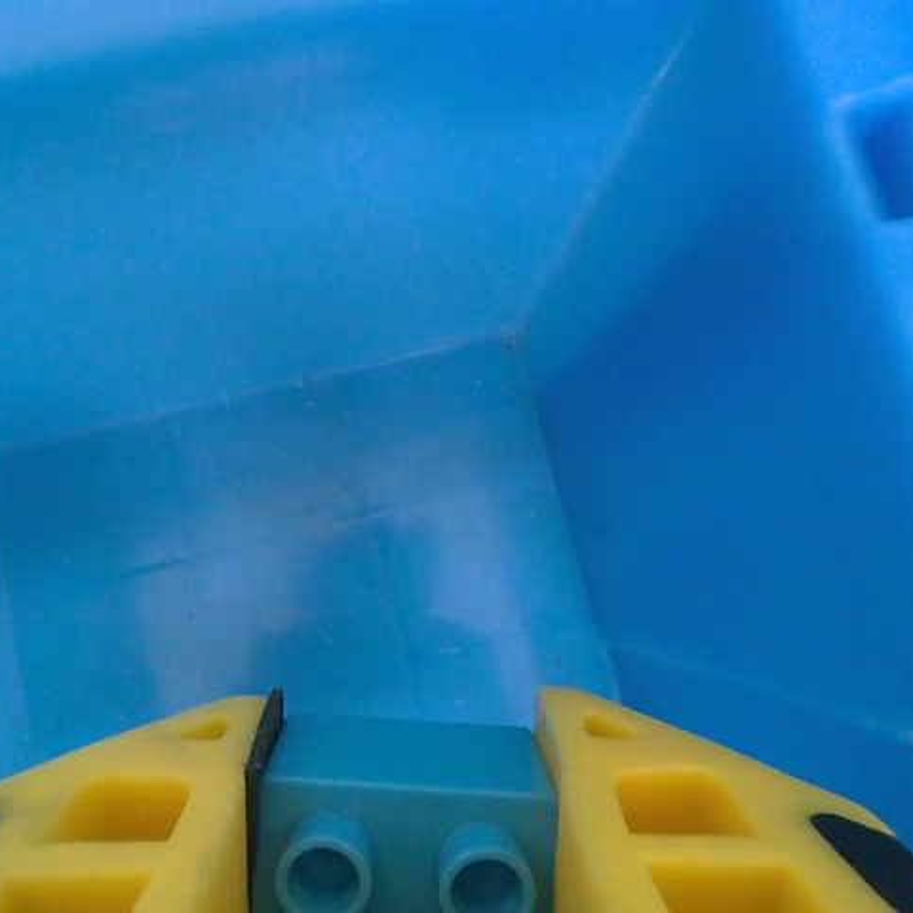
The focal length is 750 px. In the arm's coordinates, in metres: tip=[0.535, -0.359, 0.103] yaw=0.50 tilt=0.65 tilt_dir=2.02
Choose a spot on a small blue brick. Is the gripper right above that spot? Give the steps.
Small blue brick: at (406, 818)
Spot straight below the gripper: (398, 738)
Gap right in the image ≈ 0.000 m
Gap up in the image ≈ -0.006 m
Image right, in the arm's axes = (cos(yaw), sin(yaw)) = (cos(0.50), sin(0.50)) = (0.878, 0.479)
Image up, in the arm's axes = (-sin(yaw), cos(yaw)) = (-0.479, 0.878)
Move = gap right × image right + gap up × image up = 0.000 × (0.878, 0.479) + (-0.006) × (-0.479, 0.878) = (0.003, -0.005) m
Target = tip + move = (0.535, -0.359) + (0.003, -0.005) = (0.538, -0.364) m
Distance to move = √(0.003² + (-0.005)²) = 0.006 m
Lined up (within 0.02 m)? 0.006 < 0.02, so yes
